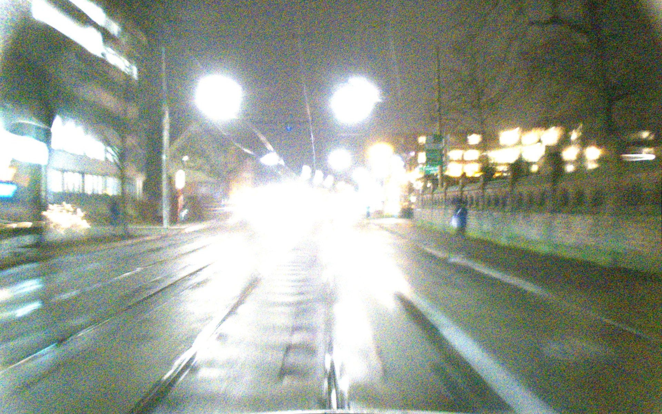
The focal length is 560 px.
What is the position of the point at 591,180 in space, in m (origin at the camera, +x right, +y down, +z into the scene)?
(6.39, -0.56, 13.97)

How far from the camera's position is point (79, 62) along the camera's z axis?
56.5ft

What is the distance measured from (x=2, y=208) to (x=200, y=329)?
22.6 meters

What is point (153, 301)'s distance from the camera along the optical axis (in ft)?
29.9

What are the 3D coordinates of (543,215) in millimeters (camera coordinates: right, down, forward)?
(6299, 339, 16943)

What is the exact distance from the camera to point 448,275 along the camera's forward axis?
13.4 metres

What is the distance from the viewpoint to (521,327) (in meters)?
7.45

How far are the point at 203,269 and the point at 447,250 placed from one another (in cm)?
960

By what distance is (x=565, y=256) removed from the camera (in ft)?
50.2

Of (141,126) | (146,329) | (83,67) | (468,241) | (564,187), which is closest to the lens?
(146,329)

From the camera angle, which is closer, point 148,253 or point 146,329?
point 146,329

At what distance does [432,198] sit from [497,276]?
20.9 meters

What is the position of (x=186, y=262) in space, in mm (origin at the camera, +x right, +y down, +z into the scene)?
(-4157, 1555, 15392)

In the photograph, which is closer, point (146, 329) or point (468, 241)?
point (146, 329)

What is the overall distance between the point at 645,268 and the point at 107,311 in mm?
10318

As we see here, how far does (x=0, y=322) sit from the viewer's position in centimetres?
740

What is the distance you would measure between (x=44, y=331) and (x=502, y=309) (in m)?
6.50

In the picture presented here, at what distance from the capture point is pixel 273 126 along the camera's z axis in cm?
3515

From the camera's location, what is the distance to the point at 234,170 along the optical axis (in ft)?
190

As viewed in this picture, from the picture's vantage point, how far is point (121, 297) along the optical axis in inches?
380

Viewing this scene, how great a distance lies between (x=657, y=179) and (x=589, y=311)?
4.19 meters

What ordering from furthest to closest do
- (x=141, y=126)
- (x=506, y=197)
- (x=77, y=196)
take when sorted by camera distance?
1. (x=77, y=196)
2. (x=141, y=126)
3. (x=506, y=197)

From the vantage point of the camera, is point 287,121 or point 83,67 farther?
point 287,121
